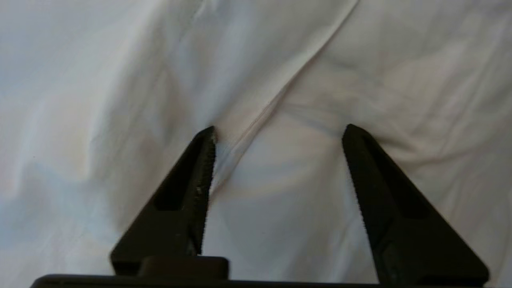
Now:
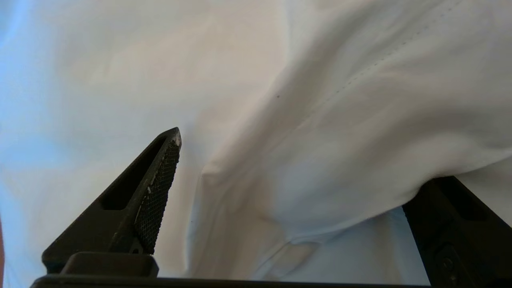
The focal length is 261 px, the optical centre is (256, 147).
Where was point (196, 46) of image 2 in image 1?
out of view
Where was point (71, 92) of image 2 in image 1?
out of view
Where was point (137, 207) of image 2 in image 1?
on the gripper
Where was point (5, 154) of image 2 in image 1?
out of view
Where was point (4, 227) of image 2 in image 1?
out of view
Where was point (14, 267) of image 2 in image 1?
out of view
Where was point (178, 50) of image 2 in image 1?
out of view
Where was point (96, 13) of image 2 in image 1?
out of view
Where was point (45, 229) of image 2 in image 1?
out of view
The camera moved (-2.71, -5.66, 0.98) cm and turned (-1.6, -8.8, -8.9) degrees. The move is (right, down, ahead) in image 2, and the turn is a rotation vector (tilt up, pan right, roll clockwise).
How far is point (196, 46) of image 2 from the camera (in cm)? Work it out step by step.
In image 1: out of view, so can't triangulate
Depth by eye ≈ 13.1 cm
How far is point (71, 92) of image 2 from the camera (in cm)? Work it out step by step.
In image 1: out of view, so can't triangulate
Depth by eye ≈ 14.6 cm
